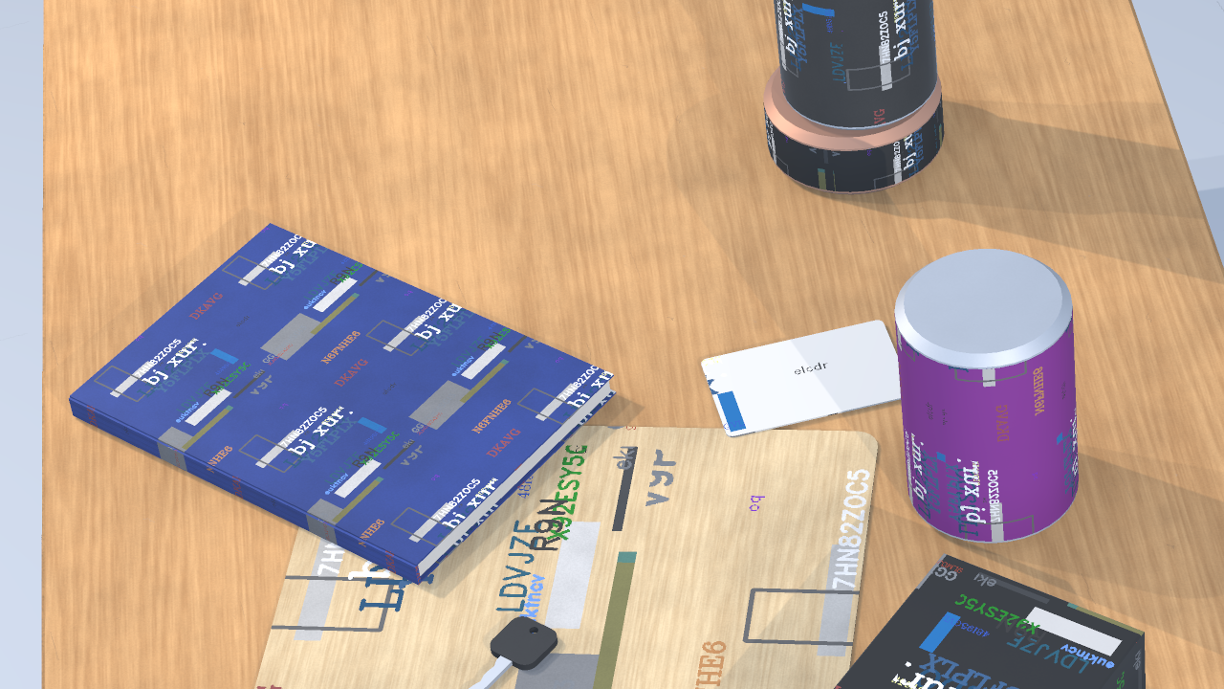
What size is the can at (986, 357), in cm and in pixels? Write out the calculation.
Real size ≈ 12.6 cm
Edge pixels: (979, 249), (1000, 542)
Size in the image = √((1000 - 979)² + (542 - 249)²) = 294 px
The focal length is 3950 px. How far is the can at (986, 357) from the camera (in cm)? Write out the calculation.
Depth = focal length · real size / size in the image = 3950 · 12.6 / 294 = 169.3 cm
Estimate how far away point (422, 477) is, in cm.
174.6
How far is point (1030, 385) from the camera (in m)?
1.636
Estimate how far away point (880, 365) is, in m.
1.786
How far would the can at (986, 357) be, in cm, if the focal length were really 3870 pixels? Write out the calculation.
Depth = focal length · real size / size in the image = 3870 · 12.6 / 294 = 165.9 cm
